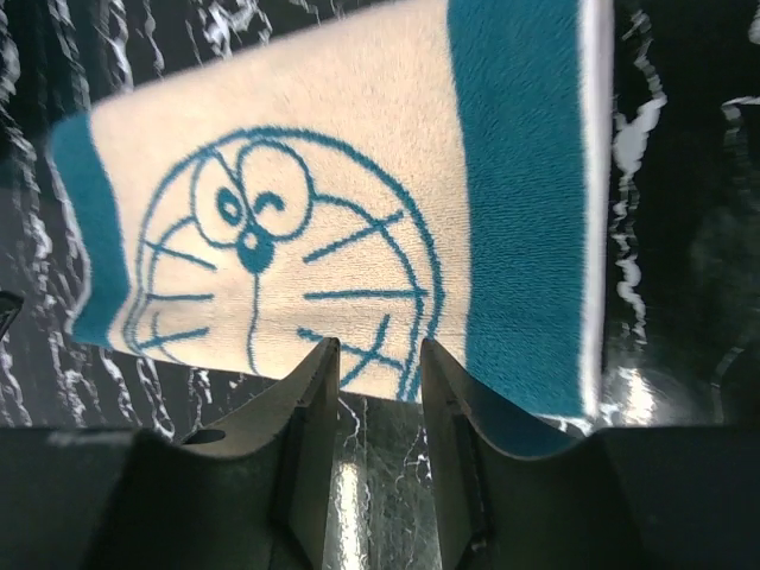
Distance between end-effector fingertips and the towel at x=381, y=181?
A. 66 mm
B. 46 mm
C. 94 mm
C
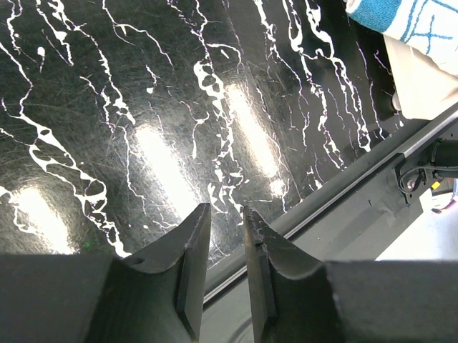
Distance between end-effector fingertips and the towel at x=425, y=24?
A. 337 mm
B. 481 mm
A
